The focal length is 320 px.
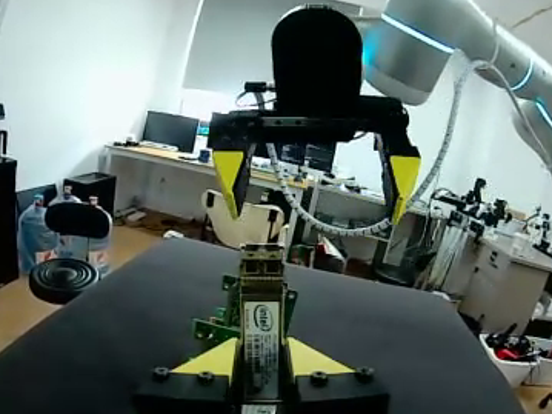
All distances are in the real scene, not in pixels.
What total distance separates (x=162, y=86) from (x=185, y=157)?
105.6 centimetres

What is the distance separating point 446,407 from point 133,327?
0.431 meters

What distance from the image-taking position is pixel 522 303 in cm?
154.5

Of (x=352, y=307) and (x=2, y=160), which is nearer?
(x=352, y=307)

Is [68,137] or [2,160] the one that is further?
[68,137]

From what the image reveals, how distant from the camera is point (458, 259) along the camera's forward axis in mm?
2163

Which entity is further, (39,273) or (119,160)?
(119,160)

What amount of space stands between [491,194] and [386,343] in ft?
10.093

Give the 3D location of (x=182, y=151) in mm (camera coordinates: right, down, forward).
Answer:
(-935, -561, 3121)

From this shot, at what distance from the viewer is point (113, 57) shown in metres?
2.339

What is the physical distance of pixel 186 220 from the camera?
3223 millimetres

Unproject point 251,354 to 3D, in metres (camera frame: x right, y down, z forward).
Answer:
(-0.008, 0.051, 0.103)

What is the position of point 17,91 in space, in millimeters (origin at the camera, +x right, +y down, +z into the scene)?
(-1644, -769, 1491)

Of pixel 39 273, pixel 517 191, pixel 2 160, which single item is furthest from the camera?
pixel 517 191

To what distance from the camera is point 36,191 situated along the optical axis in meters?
1.841

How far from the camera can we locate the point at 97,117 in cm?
238.5

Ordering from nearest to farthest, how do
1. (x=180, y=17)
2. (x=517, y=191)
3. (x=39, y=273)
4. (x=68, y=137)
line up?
(x=39, y=273) < (x=68, y=137) < (x=517, y=191) < (x=180, y=17)

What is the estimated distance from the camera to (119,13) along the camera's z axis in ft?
7.203

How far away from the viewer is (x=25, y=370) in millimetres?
231

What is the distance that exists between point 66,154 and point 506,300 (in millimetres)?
3251

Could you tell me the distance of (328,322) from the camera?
503 millimetres

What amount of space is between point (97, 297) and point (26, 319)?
4.256ft

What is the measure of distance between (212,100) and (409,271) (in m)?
2.408
